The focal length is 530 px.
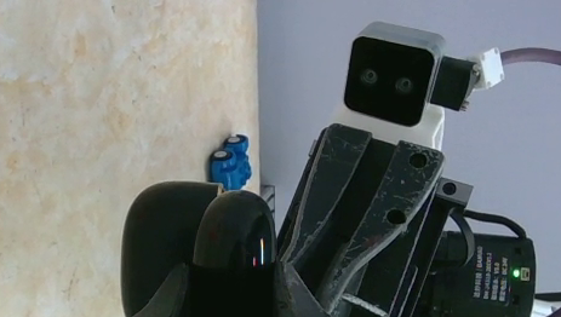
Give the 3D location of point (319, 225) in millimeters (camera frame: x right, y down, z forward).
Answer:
(15, 28, 214)

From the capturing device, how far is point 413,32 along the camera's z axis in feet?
0.896

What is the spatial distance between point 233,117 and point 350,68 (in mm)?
469

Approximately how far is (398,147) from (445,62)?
5.1cm

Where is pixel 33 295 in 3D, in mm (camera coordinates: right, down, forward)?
(-182, 101, 363)

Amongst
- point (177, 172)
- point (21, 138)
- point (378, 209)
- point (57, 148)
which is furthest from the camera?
point (177, 172)

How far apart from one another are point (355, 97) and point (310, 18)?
57.8cm

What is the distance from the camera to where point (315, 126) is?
87.8cm

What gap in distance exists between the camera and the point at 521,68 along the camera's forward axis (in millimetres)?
768

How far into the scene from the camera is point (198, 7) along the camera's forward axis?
604 millimetres

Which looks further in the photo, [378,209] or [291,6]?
[291,6]

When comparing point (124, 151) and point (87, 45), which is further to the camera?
point (124, 151)

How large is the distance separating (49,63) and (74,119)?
49mm

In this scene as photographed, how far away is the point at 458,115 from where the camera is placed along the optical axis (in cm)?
81.0

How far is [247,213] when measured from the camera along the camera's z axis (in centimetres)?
13.8

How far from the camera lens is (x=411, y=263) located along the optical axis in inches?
9.81

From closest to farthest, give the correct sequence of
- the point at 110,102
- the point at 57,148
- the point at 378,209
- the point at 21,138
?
the point at 378,209, the point at 21,138, the point at 57,148, the point at 110,102

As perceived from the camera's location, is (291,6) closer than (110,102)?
No

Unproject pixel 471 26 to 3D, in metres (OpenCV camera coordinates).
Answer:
(0.263, -0.182, 0.771)

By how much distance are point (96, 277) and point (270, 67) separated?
51.7 cm

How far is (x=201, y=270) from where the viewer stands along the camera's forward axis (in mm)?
132

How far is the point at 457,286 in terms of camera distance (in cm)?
29.9

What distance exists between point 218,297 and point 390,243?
0.123 metres
